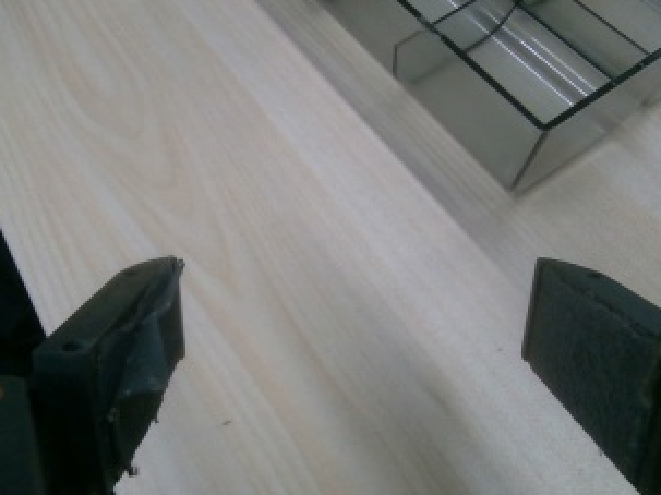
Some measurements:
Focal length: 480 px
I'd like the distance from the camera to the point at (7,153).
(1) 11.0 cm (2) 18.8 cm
2
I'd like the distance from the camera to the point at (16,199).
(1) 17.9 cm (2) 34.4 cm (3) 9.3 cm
1
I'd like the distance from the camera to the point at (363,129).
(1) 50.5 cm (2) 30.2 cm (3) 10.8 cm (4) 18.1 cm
4
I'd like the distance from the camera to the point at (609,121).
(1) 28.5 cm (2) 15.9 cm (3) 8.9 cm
2
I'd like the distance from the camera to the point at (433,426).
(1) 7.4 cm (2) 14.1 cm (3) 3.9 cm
2
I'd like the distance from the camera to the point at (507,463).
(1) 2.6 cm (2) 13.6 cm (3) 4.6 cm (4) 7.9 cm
2
